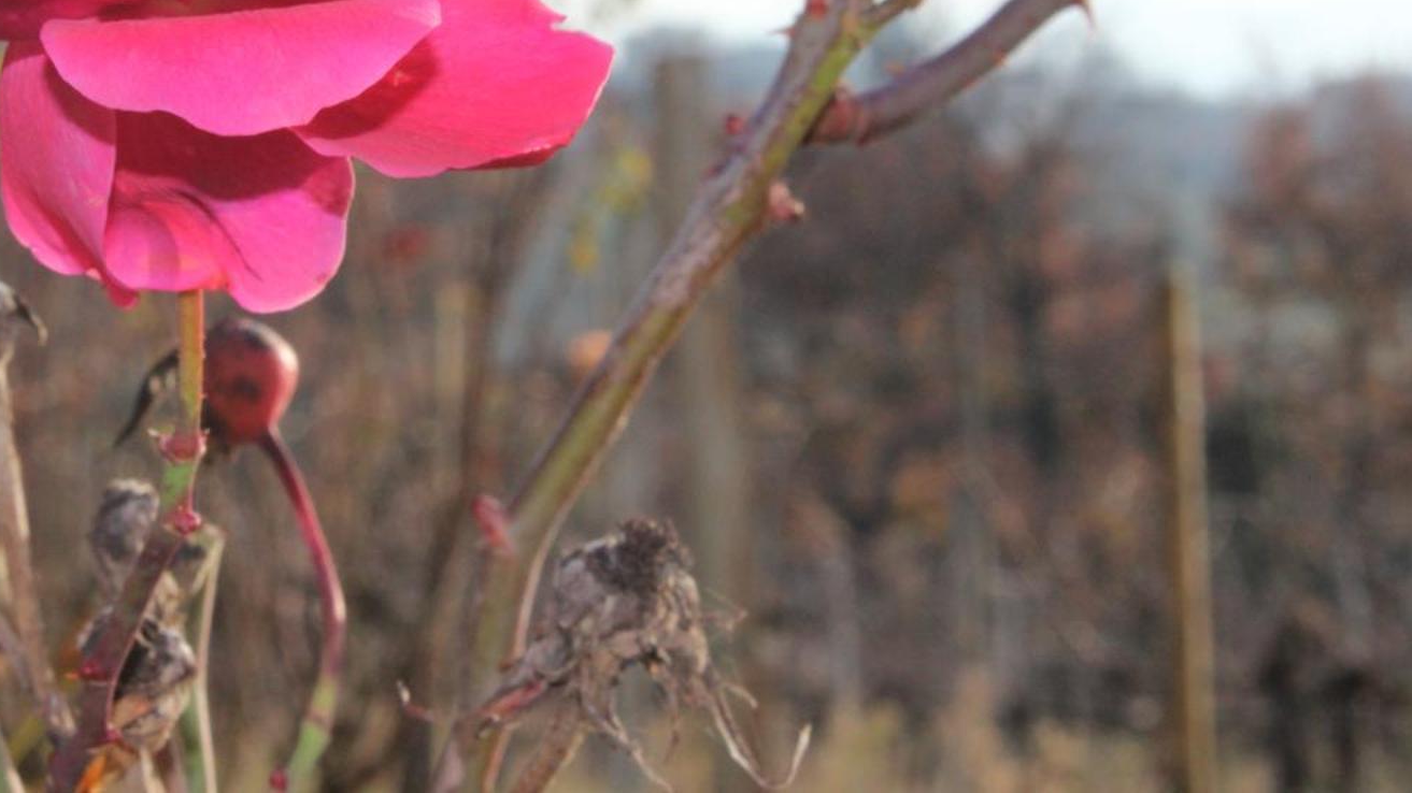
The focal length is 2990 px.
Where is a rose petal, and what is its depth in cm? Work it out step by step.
Pixel: (240, 60)
Edge pixels: (63, 73), (433, 26)
Span in the image = sqrt((433 - 63)^2 + (73 - 26)^2) = 373 px
Real span: about 3.6 cm
Depth = focal length * real span / span in the image = 2990 * 3.6 / 373 = 28.9 cm
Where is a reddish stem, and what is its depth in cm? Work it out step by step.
Pixel: (328, 606)
Edge pixels: (276, 430), (315, 761)
Span in the image = sqrt((315 - 276)^2 + (761 - 430)^2) = 333 px
Real span: about 3.9 cm
Depth = focal length * real span / span in the image = 2990 * 3.9 / 333 = 35.0 cm
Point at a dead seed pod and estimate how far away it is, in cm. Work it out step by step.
Pixel: (621, 636)
Edge pixels: (547, 597), (801, 752)
Span in the image = sqrt((801 - 547)^2 + (752 - 597)^2) = 298 px
Real span: about 3.2 cm
Depth = focal length * real span / span in the image = 2990 * 3.2 / 298 = 32.1 cm
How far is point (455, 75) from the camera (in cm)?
31.4
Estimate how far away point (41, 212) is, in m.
0.305
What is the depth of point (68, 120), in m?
0.301
